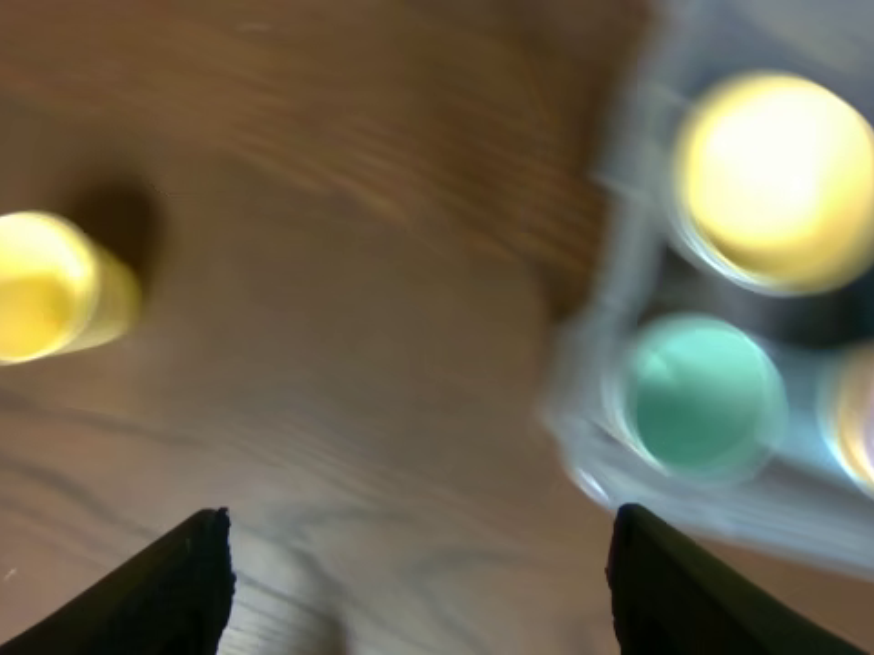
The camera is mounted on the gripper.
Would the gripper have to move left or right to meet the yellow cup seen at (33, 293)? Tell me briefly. Left, that's it.
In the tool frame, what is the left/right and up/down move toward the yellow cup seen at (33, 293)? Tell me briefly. Go 9.0 inches left and 2.6 inches down.
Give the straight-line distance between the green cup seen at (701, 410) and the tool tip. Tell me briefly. Roughly 9.4 inches.
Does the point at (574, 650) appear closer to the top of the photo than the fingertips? No.
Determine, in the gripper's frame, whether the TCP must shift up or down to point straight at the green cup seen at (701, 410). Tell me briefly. Move down.
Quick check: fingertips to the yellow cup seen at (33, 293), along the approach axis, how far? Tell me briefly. Approximately 10.2 inches.
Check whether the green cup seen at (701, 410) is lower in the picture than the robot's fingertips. No.
